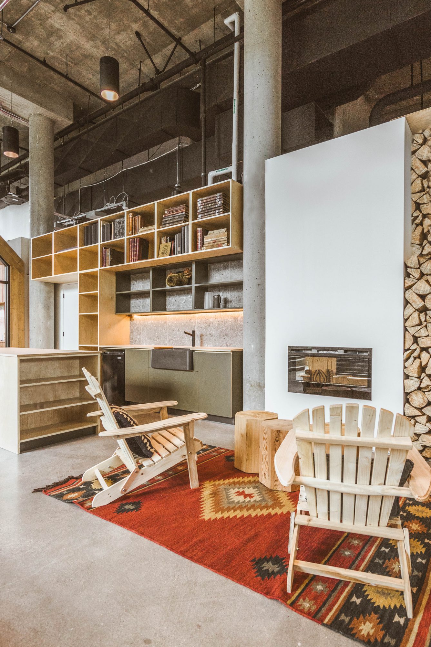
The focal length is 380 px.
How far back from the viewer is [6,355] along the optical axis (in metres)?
3.70

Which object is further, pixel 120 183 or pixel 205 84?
pixel 120 183

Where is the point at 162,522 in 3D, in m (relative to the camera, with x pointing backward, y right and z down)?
(-2.32, -0.33, 1.25)

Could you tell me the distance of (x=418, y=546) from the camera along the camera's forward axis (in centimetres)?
201

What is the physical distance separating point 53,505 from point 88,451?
3.98 ft

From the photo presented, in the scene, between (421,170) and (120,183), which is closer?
(421,170)

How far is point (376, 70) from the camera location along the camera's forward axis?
4.50m

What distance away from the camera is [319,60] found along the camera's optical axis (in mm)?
4402

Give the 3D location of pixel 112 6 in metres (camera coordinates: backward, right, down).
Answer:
(-5.28, -1.40, -4.28)

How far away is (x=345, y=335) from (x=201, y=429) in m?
2.18

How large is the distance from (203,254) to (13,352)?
2.68 m

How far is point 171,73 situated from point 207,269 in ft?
9.59

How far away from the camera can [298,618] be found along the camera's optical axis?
1502 millimetres

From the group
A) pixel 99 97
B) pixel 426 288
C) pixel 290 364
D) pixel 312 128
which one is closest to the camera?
pixel 426 288

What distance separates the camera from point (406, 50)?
13.8 feet

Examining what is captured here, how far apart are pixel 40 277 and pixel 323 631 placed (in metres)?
7.74

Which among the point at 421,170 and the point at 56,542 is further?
the point at 421,170

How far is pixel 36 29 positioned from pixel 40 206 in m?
2.87

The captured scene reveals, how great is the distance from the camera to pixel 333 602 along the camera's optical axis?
1.59 meters

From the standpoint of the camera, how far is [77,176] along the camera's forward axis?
27.4ft

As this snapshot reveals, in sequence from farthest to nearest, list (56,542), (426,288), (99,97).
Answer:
(99,97) → (426,288) → (56,542)

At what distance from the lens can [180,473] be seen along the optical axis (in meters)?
3.24

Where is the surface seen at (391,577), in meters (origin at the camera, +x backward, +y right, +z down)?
(-1.57, 0.76, 1.10)
